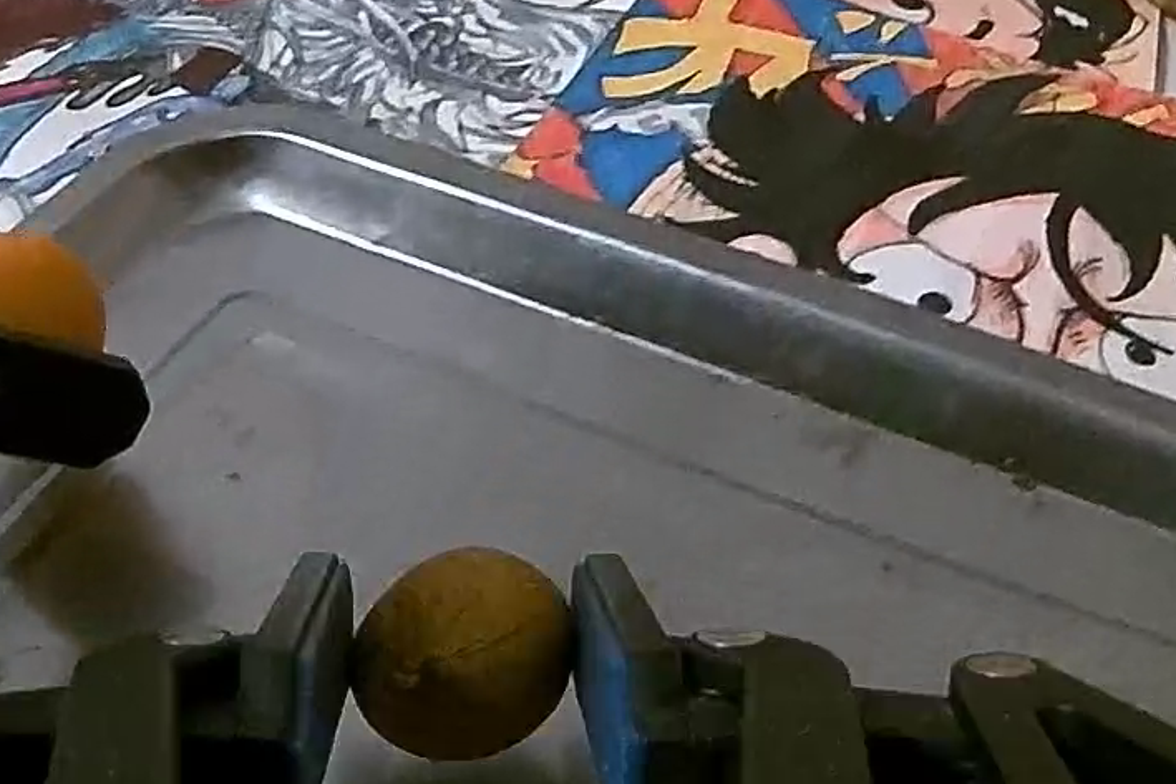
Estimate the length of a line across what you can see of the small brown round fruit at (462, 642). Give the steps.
Real span ≈ 2.5 cm
Edges: (462, 547), (462, 763)
Span in the image = 763 - 547 = 216 px
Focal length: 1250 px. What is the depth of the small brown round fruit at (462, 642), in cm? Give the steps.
Depth = focal length × real span / span in the image = 1250 × 2.5 / 216 = 14.5 cm
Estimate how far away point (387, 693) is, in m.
0.133
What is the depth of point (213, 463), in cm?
21.9
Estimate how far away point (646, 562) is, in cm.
20.0
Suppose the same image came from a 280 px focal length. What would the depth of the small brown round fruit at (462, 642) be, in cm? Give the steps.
Depth = focal length × real span / span in the image = 280 × 2.5 / 216 = 3.2 cm
